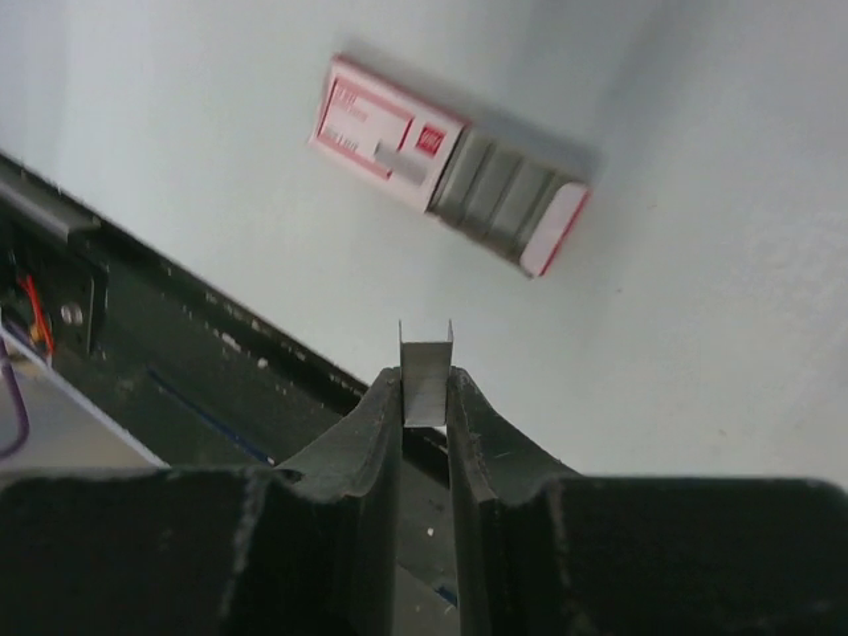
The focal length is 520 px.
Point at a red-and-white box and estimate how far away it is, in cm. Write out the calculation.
Pixel: (392, 138)
Endpoints: (358, 173), (403, 90)
Size in the image = √((403 - 358)² + (173 - 90)²) = 94 px
Physical size ≈ 3.8 cm
Depth = focal length · physical size / size in the image = 520 · 3.8 / 94 = 21.0 cm
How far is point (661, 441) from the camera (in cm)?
20.3
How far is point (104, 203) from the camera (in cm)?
32.2
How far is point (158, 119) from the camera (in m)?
0.28
